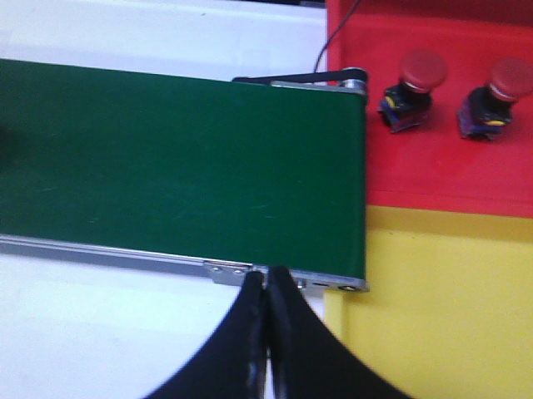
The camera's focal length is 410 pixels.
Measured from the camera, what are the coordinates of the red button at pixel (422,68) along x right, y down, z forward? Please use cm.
[12.7, -9.7, 33.0]

